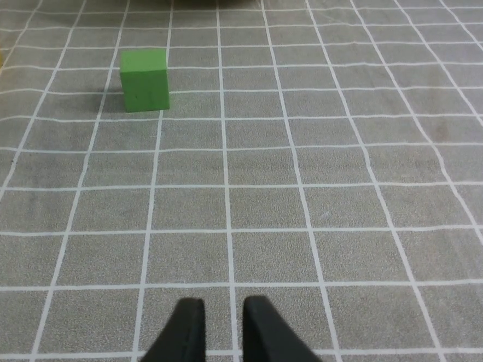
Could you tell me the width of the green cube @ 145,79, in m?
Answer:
Around 0.035 m.
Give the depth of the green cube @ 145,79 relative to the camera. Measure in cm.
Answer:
Around 38.0 cm.
